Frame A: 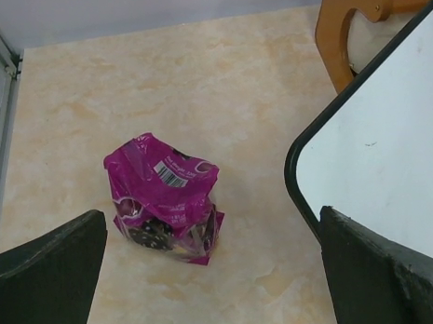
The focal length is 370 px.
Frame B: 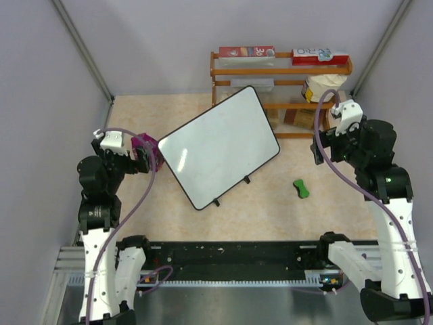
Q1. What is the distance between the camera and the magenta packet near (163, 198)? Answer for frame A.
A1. 36.6 centimeters.

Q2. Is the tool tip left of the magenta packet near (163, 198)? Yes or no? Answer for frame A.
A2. No.

